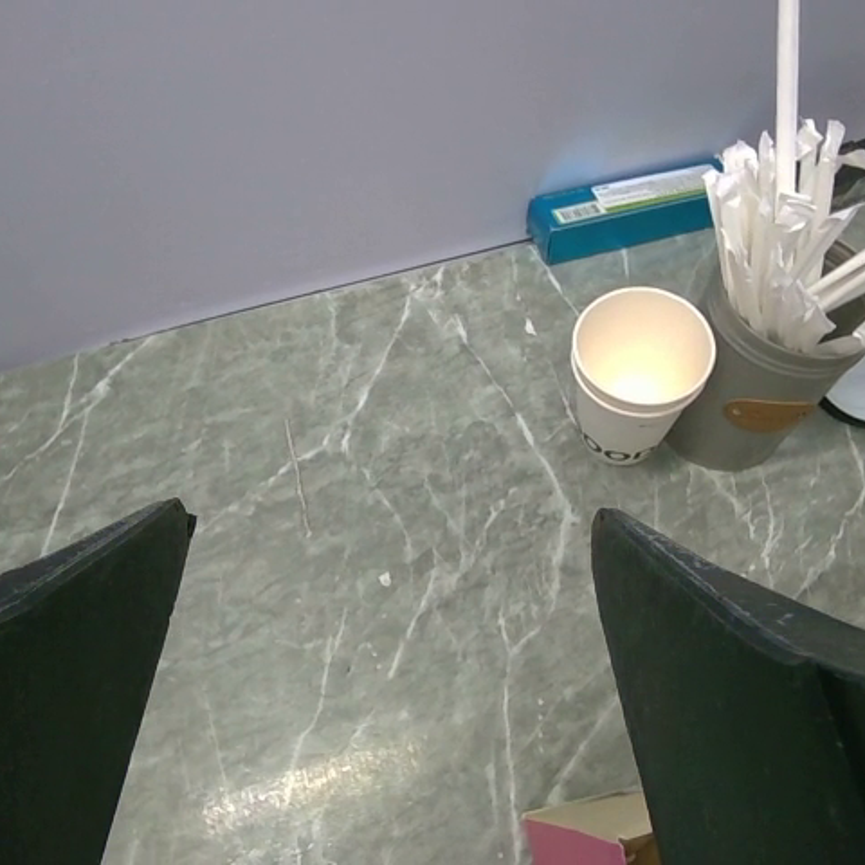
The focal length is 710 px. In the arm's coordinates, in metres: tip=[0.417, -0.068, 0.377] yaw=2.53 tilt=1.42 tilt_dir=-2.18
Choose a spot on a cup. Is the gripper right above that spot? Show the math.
Cup: pixel (642, 341)
Where the gripper would land: (420, 748)
Gap right in the picture ≈ 0.145 m
Gap up in the picture ≈ 0.229 m
Picture right, in the arm's axes = (cos(yaw), sin(yaw)) = (cos(2.53), sin(2.53)) = (-0.819, 0.574)
Picture up, in the arm's axes = (-sin(yaw), cos(yaw)) = (-0.574, -0.819)
Move = gap right × picture right + gap up × picture up = 0.145 × (-0.819, 0.574) + 0.229 × (-0.574, -0.819) = (-0.250, -0.104) m
Goal = tip + move = (0.417, -0.068) + (-0.250, -0.104) = (0.167, -0.172) m
Distance to move = √((-0.250)² + (-0.104)²) = 0.271 m
Lined up (within 0.02 m)? 0.271 ≥ 0.02, so no
